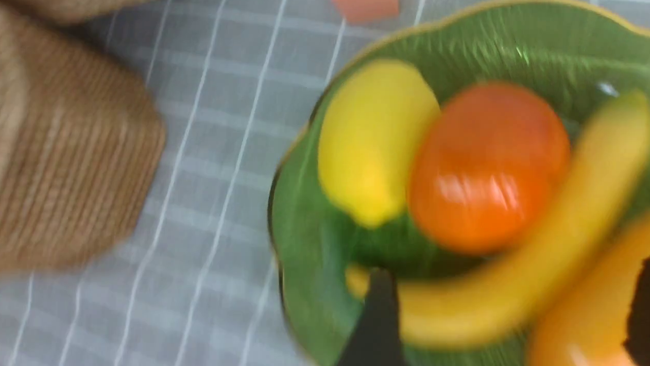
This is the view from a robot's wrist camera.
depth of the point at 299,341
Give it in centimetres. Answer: ~28.3 centimetres
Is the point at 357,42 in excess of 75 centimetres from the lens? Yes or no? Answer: No
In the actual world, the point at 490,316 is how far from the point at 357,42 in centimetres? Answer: ~20.1 centimetres
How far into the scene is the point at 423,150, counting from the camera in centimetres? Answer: ~22.3 centimetres
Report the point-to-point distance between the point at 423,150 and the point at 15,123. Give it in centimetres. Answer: ~21.1 centimetres
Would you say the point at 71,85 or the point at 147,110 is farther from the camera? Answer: The point at 147,110
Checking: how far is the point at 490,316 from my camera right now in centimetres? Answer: ~21.9 centimetres
